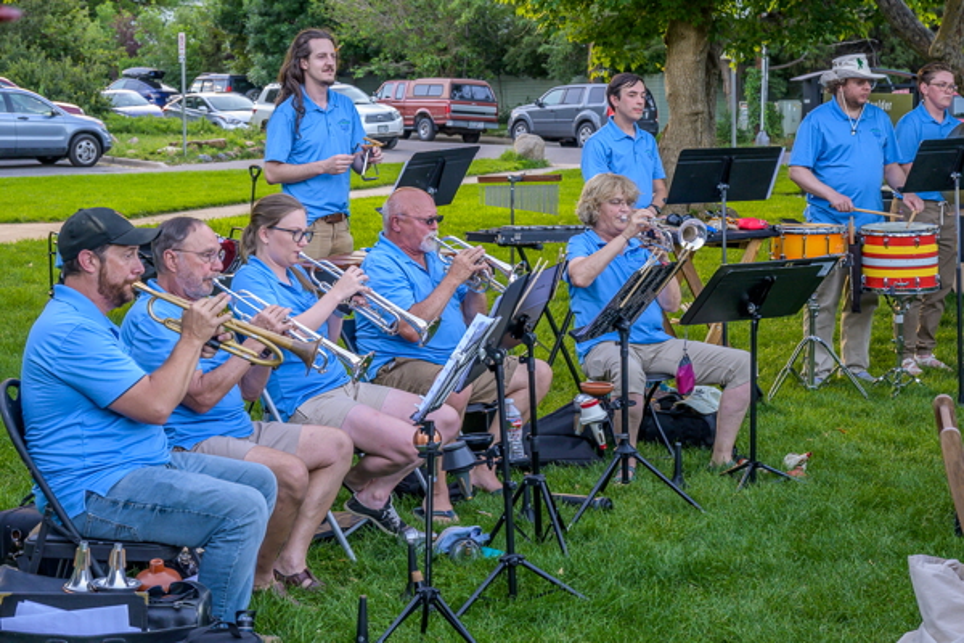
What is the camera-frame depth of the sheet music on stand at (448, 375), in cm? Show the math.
Edge pixels: (489, 316), (419, 422)
True size parallel to the image plane ≈ 42.4 cm
Size in pixels = √((489 − 419)² + (422 − 316)²) = 127 px
Focal length ≈ 1140 px
Distance = focal length × true size / size in pixels = 1140 × 42.4 / 127 = 380.6 cm
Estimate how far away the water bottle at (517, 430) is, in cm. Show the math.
Edge pixels: (512, 398), (517, 461)
True size parallel to the image plane ≈ 31.3 cm
Size in pixels = √((517 − 512)² + (461 − 398)²) = 63 px
Distance = focal length × true size / size in pixels = 1140 × 31.3 / 63 = 566.4 cm
